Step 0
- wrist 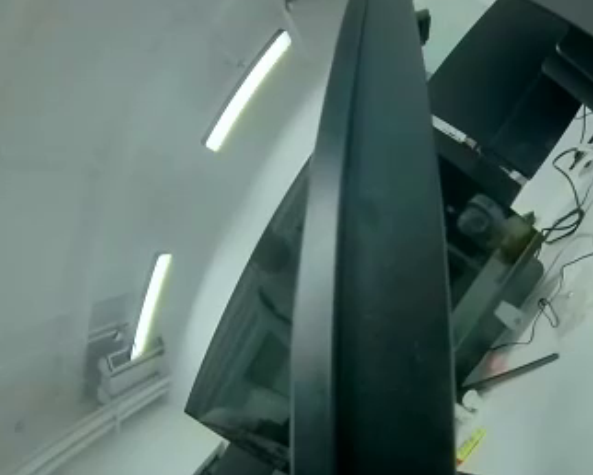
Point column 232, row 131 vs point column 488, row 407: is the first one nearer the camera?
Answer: no
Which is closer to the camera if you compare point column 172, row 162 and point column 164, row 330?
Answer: point column 172, row 162
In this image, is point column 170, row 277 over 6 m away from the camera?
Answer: no
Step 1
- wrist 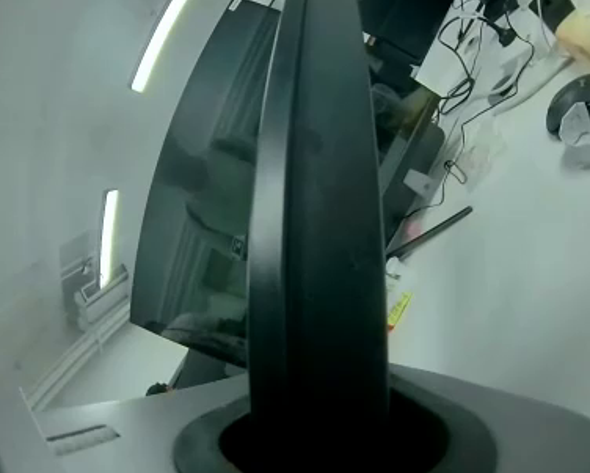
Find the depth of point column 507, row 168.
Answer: ~0.23 m
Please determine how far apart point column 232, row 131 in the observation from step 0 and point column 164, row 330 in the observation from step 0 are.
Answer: ~2.67 m
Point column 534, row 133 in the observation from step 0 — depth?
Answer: ~0.58 m
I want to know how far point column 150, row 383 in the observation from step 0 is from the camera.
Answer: ~3.38 m
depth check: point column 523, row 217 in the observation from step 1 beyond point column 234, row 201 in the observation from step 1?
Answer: no
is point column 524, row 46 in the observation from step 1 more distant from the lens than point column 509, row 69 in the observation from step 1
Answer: no
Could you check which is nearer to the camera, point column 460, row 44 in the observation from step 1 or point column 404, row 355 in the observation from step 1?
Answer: point column 404, row 355 in the observation from step 1
